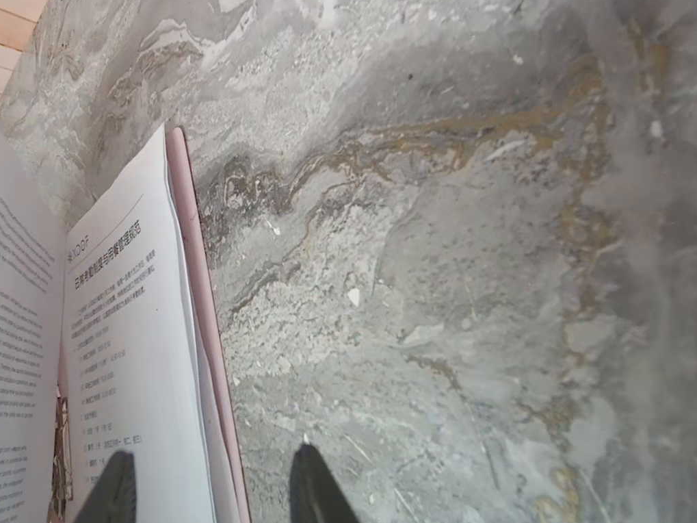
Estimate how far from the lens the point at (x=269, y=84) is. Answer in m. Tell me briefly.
The point at (x=269, y=84) sits about 0.207 m away.
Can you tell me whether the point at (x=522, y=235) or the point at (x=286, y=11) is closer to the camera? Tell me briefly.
The point at (x=522, y=235) is closest.
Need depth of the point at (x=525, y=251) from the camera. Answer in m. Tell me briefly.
0.147 m, roughly.
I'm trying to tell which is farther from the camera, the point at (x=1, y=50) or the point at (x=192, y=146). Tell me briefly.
The point at (x=1, y=50) sits farther back.
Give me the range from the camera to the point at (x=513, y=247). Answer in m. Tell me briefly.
Close to 0.149 m.
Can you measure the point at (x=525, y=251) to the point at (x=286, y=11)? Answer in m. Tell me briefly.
roughly 0.137 m
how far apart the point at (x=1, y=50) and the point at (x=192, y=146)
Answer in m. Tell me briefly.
roughly 0.519 m
